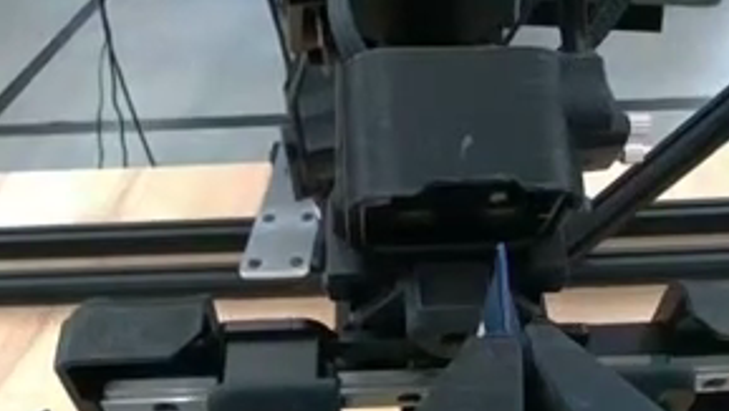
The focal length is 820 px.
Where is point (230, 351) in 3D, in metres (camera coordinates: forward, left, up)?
(0.192, 0.030, -0.034)

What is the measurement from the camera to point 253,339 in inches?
7.68

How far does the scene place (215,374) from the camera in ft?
0.635

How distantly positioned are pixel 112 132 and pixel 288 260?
2.111 meters

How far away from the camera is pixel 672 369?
7.42 inches

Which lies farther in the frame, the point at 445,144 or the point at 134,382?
the point at 134,382

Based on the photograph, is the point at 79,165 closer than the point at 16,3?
Yes

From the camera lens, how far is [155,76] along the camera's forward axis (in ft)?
9.214

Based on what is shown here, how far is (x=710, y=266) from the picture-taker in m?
0.548

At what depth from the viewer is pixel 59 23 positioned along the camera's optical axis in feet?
10.874

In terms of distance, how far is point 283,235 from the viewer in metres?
0.614

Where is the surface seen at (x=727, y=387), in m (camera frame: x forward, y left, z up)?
(0.200, -0.092, -0.046)

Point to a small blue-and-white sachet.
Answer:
(500,308)

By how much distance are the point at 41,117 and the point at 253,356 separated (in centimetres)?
271.2

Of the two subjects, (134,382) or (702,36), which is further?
(702,36)

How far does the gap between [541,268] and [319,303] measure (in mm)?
394

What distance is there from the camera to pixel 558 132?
16.7cm

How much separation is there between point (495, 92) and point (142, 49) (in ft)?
9.870
